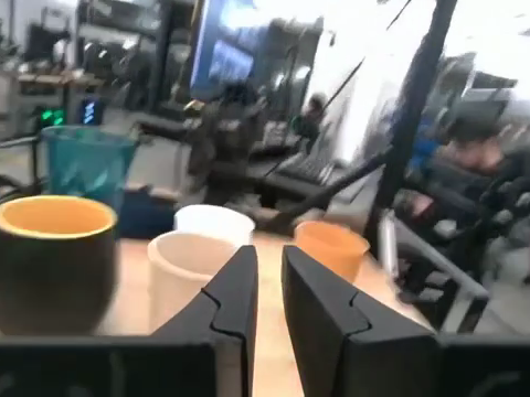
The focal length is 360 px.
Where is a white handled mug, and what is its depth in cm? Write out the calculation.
Pixel: (211, 221)
Edge pixels: (177, 212), (251, 232)
Apparent size = √((251 − 177)² + (232 − 212)²) = 77 px
Actual size ≈ 8.6 cm
Distance from the camera = focal length × actual size ÷ apparent size = 360 × 8.6 ÷ 77 = 40.2 cm
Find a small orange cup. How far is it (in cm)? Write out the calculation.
Pixel: (317, 244)
Edge pixels: (298, 226), (361, 262)
Apparent size = √((361 − 298)² + (262 − 226)²) = 73 px
Actual size ≈ 8.1 cm
Distance from the camera = focal length × actual size ÷ apparent size = 360 × 8.1 ÷ 73 = 39.9 cm
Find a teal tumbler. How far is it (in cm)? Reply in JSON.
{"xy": [92, 154], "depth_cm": 34.3}
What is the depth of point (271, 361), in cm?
33.7
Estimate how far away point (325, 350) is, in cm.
6.9
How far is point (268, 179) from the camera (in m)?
1.08
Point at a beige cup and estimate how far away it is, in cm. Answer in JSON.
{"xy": [189, 255], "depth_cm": 31.6}
